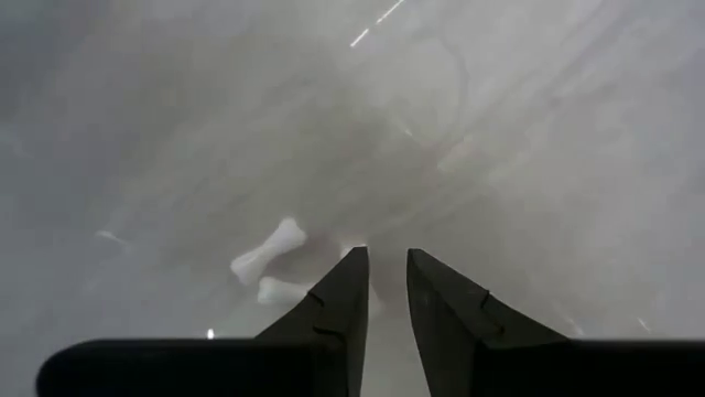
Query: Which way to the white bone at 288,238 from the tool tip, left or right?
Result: Left
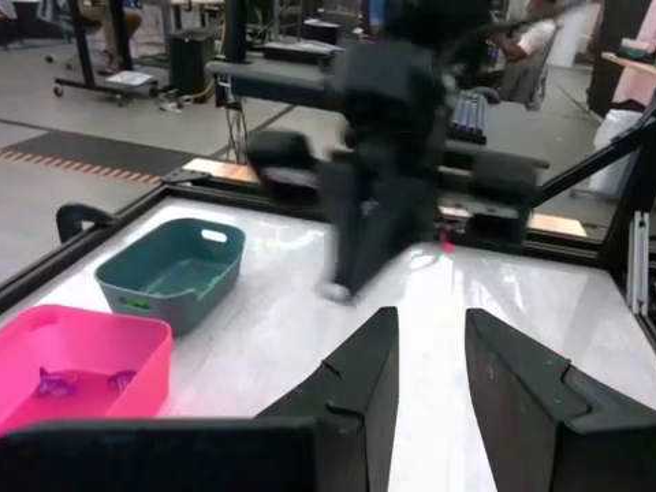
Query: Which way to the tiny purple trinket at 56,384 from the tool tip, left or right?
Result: Left
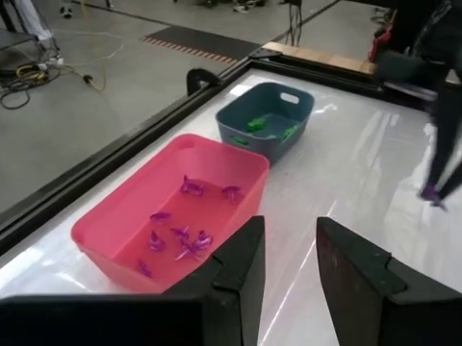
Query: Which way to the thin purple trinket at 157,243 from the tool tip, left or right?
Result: Left
